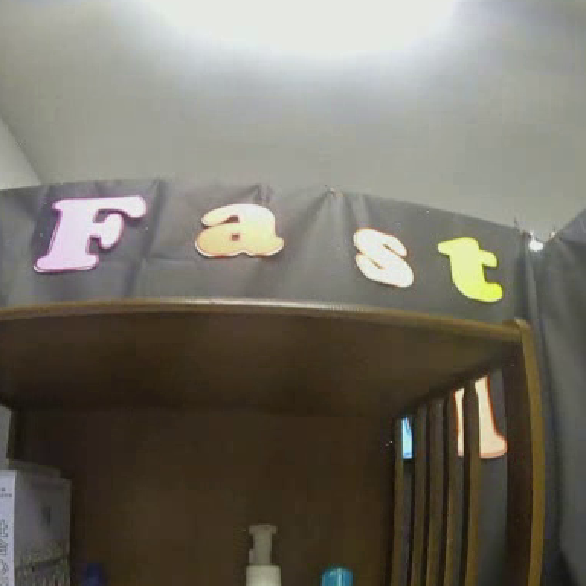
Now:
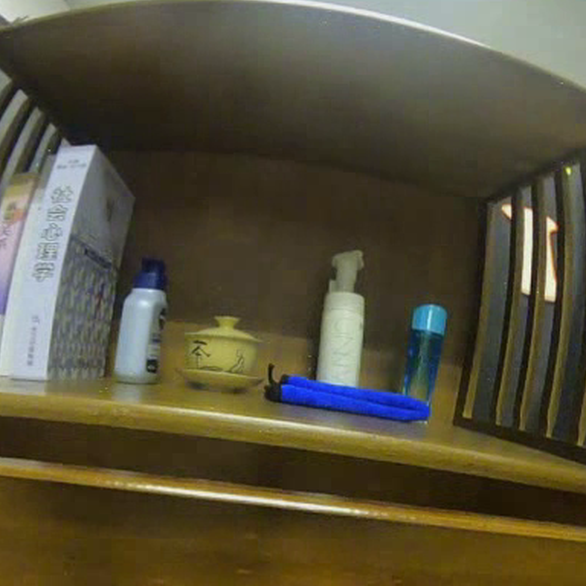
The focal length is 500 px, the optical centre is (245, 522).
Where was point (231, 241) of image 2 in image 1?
[162, 507]
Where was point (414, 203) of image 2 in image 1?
[324, 436]
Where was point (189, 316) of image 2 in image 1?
[137, 581]
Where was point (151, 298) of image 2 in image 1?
out of view
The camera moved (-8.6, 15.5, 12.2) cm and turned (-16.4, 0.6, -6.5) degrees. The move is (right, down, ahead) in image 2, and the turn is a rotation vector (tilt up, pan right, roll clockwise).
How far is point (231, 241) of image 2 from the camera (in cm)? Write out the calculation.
Match in image 1: (162, 507)
Lens distortion: too large to triangulate
Depth by eye ~ 49.4 cm
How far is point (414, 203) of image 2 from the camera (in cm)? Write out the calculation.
Match in image 1: (324, 436)
Lens distortion: too large to triangulate
Depth by eye ~ 47.4 cm
